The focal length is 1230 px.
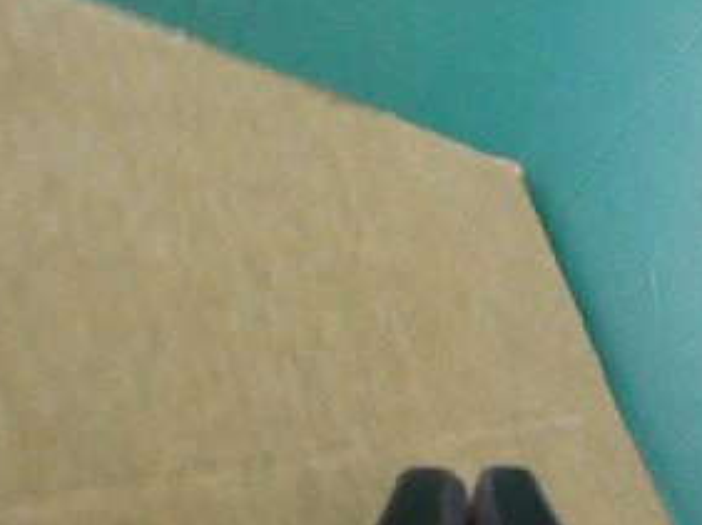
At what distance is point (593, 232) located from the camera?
263 millimetres

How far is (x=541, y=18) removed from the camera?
0.905ft

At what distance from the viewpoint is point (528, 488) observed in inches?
4.48

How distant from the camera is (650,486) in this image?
24.9 centimetres

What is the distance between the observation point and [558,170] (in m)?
0.269

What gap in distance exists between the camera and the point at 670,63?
261mm

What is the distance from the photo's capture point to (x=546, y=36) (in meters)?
0.275

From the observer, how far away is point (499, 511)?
0.107 metres
